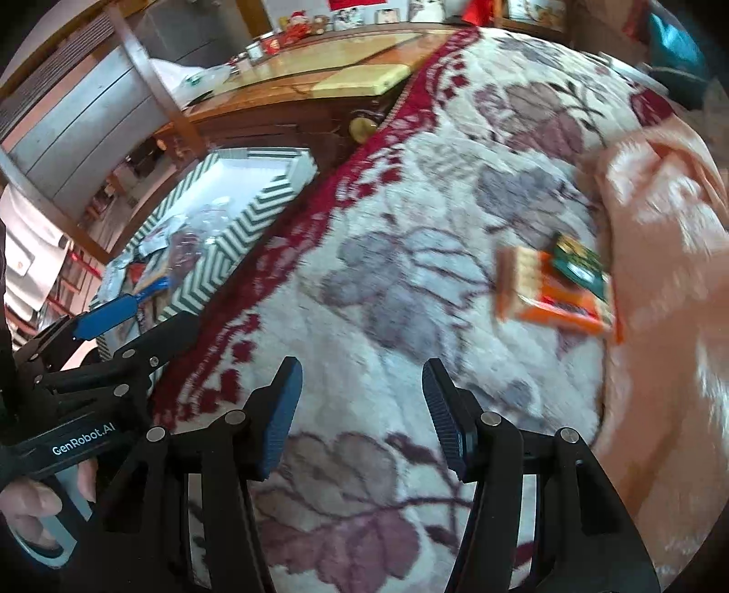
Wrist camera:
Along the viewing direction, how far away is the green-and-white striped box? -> about 9.6in
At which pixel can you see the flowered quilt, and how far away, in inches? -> column 387, row 297, 8.1in
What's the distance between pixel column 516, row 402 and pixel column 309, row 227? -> about 9.7in
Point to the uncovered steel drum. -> I'd need a view that shows the uncovered steel drum, and this one doesn't.
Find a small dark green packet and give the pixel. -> column 581, row 265
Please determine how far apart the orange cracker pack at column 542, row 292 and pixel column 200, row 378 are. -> about 11.9in
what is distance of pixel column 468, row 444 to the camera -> about 2.7in
